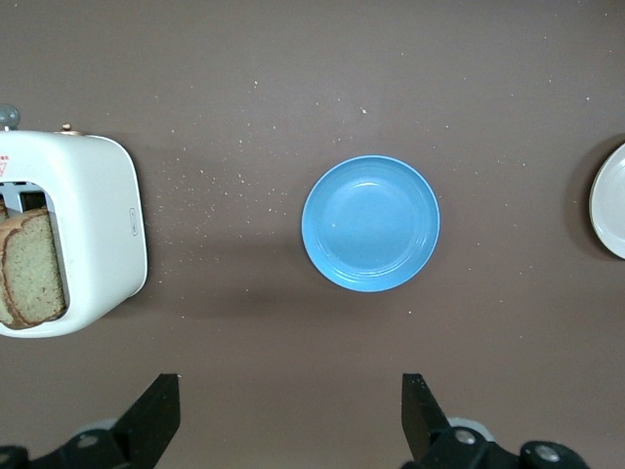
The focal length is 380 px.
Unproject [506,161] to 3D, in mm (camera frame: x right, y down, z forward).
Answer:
(279, -113, 552)

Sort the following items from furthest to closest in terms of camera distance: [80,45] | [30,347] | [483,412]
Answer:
[483,412]
[30,347]
[80,45]

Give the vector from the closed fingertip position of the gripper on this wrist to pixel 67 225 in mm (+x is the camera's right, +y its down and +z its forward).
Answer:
(-247, -76, 225)

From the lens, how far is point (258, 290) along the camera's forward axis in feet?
1.897

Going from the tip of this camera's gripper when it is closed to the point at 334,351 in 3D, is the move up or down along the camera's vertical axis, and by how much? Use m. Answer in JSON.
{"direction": "down", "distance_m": 0.117}

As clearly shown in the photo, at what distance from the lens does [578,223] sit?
1.885 feet

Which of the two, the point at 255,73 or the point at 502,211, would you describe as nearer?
the point at 255,73

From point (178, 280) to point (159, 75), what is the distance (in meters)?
0.292

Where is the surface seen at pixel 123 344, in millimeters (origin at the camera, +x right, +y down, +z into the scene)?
(-301, 165, 587)

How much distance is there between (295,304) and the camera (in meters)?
0.585

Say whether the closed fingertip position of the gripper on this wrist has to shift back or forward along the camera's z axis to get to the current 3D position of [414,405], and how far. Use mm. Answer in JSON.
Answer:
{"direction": "back", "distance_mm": 37}

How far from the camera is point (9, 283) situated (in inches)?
13.14

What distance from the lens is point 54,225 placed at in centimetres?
38.9

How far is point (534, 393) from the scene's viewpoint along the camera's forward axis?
63.0 centimetres

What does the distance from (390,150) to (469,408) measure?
1.470ft

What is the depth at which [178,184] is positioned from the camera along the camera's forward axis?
0.542 m

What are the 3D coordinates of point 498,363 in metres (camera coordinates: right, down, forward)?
(0.300, 0.206, 0.617)

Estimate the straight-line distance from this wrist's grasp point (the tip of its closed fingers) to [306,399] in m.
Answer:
0.495

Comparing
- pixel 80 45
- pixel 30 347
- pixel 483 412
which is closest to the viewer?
pixel 80 45

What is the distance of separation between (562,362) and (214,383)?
0.573 m

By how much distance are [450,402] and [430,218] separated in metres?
0.319

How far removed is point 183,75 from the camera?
51.4 centimetres

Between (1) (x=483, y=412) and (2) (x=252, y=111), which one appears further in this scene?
(1) (x=483, y=412)

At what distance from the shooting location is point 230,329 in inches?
23.19

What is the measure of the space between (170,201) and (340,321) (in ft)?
1.027

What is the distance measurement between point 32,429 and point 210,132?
560mm
